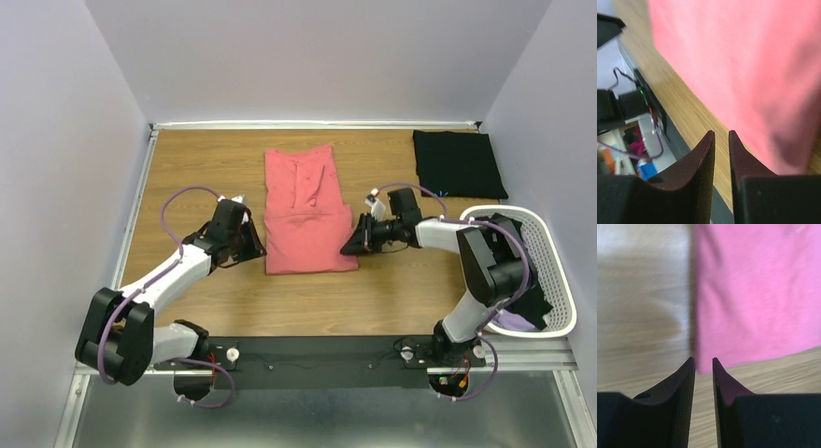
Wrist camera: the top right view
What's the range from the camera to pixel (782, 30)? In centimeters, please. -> 11.5 centimeters
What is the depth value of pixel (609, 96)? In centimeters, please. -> 49.8 centimeters
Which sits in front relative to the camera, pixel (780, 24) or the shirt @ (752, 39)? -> pixel (780, 24)
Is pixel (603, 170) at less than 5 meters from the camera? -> yes
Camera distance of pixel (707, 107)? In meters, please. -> 0.238 meters
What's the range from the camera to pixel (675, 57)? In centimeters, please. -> 25.9 centimeters
